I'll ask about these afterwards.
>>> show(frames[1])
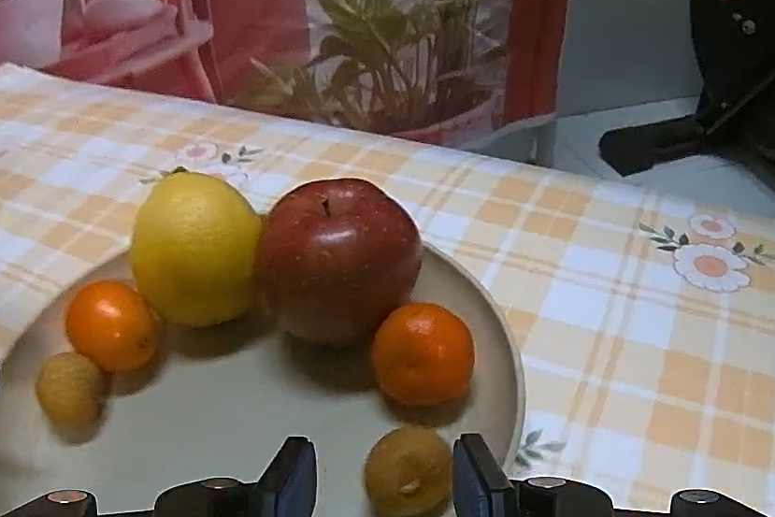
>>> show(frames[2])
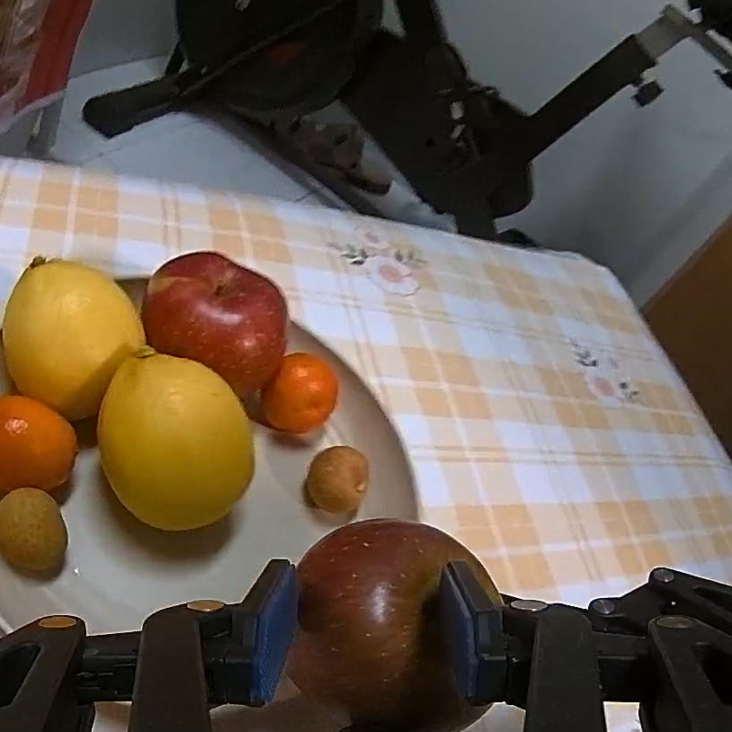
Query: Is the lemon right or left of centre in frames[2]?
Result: left
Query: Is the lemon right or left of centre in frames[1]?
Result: left
